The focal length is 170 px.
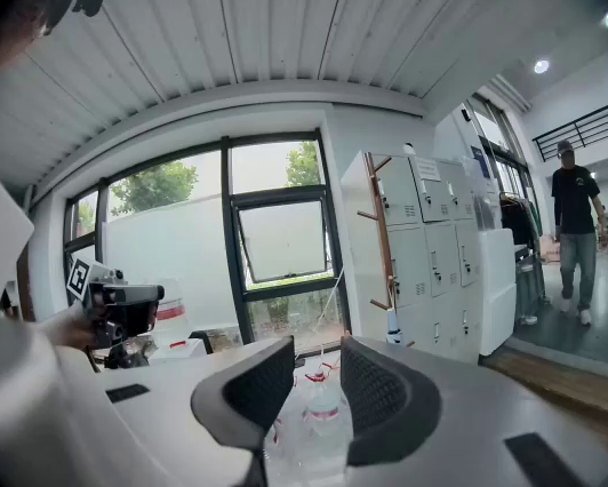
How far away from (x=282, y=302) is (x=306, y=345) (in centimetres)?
52.6

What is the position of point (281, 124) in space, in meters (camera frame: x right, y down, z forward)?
(-0.235, -1.188, 1.541)

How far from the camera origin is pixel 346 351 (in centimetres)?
9.2

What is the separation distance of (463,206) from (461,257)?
38.4 centimetres

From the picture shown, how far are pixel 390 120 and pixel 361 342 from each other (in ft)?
7.094

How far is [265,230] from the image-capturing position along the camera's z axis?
1681 millimetres

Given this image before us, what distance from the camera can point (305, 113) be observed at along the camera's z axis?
1.433 metres

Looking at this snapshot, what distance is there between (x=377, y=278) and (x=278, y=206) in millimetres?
1134

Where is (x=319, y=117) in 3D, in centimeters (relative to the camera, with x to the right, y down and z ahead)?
(13.4, -124.5, 149.5)

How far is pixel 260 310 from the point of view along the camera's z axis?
5.100 ft

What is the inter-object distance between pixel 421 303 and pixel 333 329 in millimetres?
1030

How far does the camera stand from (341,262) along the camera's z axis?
1540 millimetres

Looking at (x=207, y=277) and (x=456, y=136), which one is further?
(x=456, y=136)

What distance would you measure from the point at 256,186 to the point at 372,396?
179.7cm

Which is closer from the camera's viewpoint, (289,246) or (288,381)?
(288,381)

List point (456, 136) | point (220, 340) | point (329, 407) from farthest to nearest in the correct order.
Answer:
point (456, 136) → point (220, 340) → point (329, 407)

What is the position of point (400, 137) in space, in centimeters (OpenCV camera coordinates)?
(98.2, -111.4, 149.3)

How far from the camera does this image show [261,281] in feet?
5.886

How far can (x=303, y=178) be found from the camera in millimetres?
1701

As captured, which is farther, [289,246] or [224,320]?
[289,246]

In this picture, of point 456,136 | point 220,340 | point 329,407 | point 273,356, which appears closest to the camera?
point 273,356

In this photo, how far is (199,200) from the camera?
1.510m

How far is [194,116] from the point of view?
129.0 cm
